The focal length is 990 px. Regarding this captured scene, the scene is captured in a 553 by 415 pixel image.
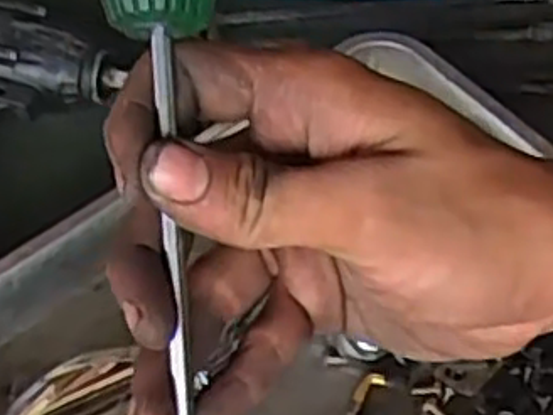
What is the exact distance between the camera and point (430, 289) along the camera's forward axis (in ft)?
0.797

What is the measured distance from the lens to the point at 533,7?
738mm

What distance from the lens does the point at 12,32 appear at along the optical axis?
67.2 cm

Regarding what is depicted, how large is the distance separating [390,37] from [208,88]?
42.2cm

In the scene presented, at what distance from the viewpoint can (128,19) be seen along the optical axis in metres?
0.254

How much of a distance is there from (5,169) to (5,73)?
0.065 m

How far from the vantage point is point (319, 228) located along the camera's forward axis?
245 millimetres

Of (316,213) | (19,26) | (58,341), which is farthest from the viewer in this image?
(19,26)

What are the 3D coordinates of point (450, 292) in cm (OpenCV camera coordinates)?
(4.4, 2.1, 24.5)

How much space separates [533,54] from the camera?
0.710 metres

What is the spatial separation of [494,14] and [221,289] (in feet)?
1.699

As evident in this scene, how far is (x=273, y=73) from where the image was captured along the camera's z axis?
26.3 cm

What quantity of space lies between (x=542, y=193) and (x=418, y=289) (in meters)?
0.045

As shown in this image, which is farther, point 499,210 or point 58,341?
point 58,341

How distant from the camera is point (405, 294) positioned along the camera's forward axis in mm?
244

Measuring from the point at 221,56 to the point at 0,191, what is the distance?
42.6 centimetres

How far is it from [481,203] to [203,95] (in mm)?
79

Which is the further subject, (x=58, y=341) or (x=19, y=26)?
(x=19, y=26)

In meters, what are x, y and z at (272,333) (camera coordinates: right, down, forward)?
(-0.001, 0.035, 0.278)

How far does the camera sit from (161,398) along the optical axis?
25.5 cm

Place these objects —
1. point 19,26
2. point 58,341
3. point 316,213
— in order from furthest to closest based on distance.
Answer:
point 19,26, point 58,341, point 316,213

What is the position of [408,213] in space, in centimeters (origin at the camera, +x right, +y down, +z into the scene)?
(3.2, 0.1, 23.8)
